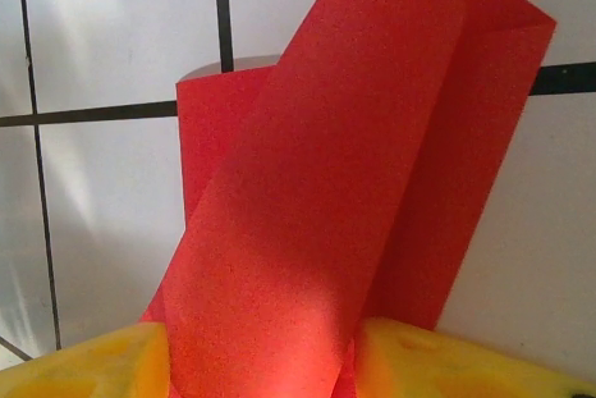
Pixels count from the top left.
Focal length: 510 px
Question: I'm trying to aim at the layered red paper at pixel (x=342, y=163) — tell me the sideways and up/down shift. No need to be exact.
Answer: Correction is 1 cm to the right and 4 cm up.

